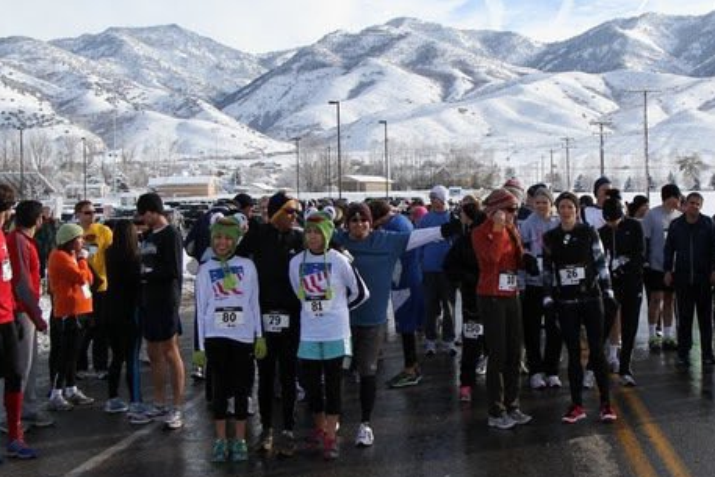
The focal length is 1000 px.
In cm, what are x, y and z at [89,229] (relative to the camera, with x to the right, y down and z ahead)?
(-282, -12, 1128)

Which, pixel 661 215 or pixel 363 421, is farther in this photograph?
pixel 661 215

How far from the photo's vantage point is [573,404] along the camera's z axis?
8796 millimetres

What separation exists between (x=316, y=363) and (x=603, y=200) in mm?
5385

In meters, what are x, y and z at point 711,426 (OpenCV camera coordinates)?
(2.96, 1.58, 8.15)

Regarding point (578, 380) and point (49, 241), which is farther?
point (49, 241)

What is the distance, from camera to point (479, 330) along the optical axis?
9963 millimetres

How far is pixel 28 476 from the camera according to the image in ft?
25.9

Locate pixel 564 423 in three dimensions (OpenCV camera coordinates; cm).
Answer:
(178, 159, 855)

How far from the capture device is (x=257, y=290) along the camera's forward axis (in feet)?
26.1

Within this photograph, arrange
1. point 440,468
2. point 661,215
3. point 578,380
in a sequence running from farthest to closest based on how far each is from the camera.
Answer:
point 661,215 → point 578,380 → point 440,468

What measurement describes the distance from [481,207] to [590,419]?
4286 mm

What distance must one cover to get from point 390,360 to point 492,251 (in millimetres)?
4404

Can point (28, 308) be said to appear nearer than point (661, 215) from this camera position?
Yes

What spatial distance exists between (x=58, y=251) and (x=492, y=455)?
16.4ft

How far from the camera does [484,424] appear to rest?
8.68 metres

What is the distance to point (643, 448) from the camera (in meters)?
7.54

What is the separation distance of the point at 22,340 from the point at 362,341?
9.04 feet

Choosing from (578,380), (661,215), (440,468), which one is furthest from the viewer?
(661,215)

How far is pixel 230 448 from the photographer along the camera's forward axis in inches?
315

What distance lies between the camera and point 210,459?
26.5 ft

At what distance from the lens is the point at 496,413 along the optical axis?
28.1 ft

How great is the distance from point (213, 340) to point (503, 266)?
2453mm
